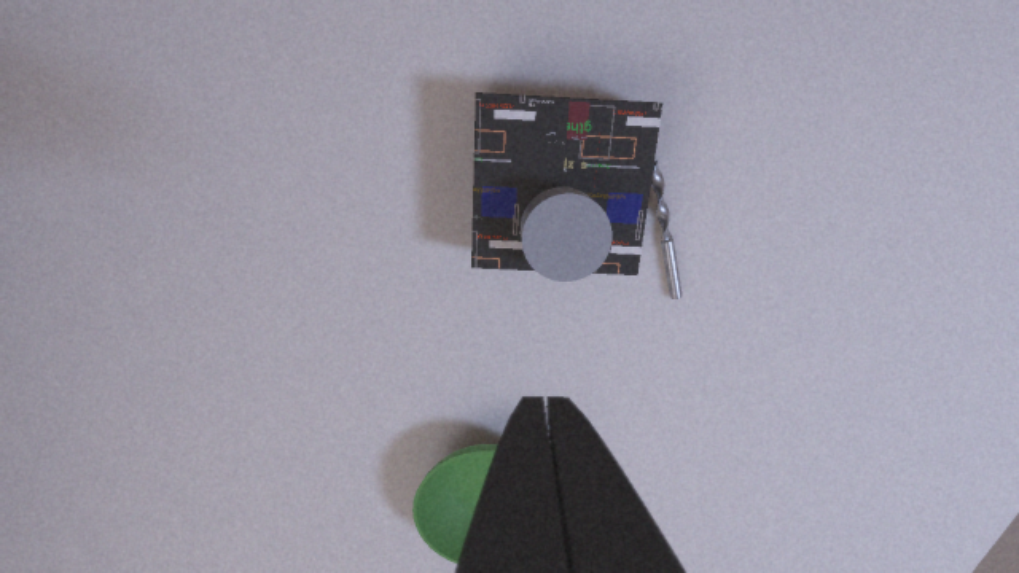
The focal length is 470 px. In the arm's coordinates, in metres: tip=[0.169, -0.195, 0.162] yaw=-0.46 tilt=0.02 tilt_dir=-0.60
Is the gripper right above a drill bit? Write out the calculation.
Drill bit: pixel (666, 236)
Where the gripper would land: (521, 241)
Error right in the picture ≈ 0.113 m
Error up in the picture ≈ -0.005 m
Picture right, in the arm's axes = (cos(yaw), sin(yaw)) = (cos(-0.46), sin(-0.46)) = (0.896, -0.444)
Picture up, in the arm's axes = (-sin(yaw), cos(yaw)) = (0.444, 0.896)
Move = error right · picture right + error up · picture up = 0.113 · (0.896, -0.444) + (-0.005) · (0.444, 0.896) = (0.099, -0.055) m
Goal = tip + move = (0.169, -0.195) + (0.099, -0.055) = (0.268, -0.250) m
Length of the move = √(0.099² + (-0.055)²) = 0.113 m
Lined up (within 0.02 m)? 0.113 ≥ 0.02, so no
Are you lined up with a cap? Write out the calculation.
Cap: pixel (566, 234)
Where the gripper would land: (521, 241)
Error right in the picture ≈ 0.026 m
Error up in the picture ≈ 0.012 m
Picture right, in the arm's axes = (cos(yaw), sin(yaw)) = (cos(-0.46), sin(-0.46)) = (0.896, -0.444)
Picture up, in the arm's axes = (-sin(yaw), cos(yaw)) = (0.444, 0.896)
Move = error right · picture right + error up · picture up = 0.026 · (0.896, -0.444) + 0.012 · (0.444, 0.896) = (0.029, -0.001) m
Goal = tip + move = (0.169, -0.195) + (0.029, -0.001) = (0.198, -0.196) m
Length of the move = √(0.029² + (-0.001)²) = 0.029 m
Lined up (within 0.02 m)? 0.029 ≥ 0.02, so no
